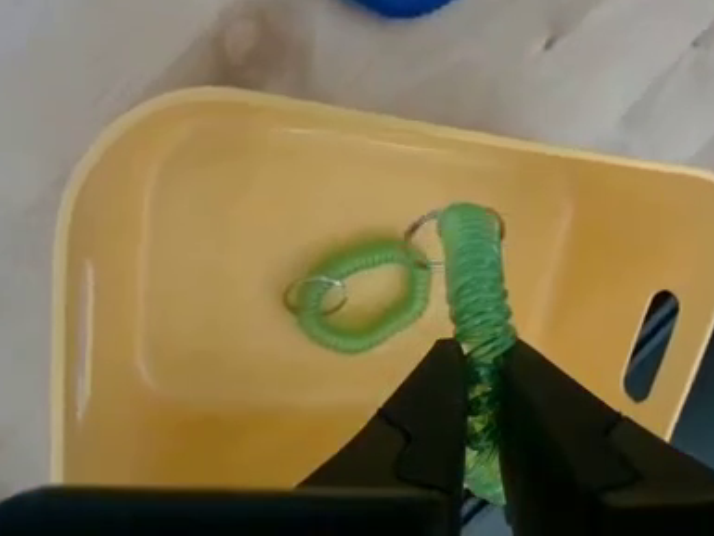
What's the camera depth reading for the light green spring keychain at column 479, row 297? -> 10cm.
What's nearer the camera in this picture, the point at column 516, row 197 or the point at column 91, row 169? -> The point at column 91, row 169.
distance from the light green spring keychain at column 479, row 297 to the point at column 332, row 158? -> 13cm.
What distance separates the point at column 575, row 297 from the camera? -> 26cm.
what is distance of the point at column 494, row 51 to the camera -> 23cm.
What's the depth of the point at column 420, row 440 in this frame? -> 7cm.
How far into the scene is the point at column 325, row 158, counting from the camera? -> 22cm.
